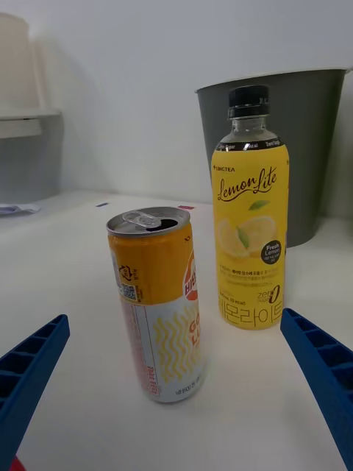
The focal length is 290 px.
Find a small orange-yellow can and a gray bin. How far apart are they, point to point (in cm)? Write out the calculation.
Small orange-yellow can: at (157, 302), depth ≈ 17.1 cm
Gray bin: at (309, 143), depth ≈ 36.1 cm
Difference across the image ≈ 23.8 cm
Depth difference = 36.1 − 17.1 = 19.0 cm
Distance = √(difference across the image² + depth difference²) = √(23.8² + 19.0²) = 30.5 cm
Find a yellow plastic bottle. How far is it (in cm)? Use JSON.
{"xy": [251, 229], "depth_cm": 23.1}
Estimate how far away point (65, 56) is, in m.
0.83
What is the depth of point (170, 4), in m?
0.59
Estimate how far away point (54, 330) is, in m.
0.13
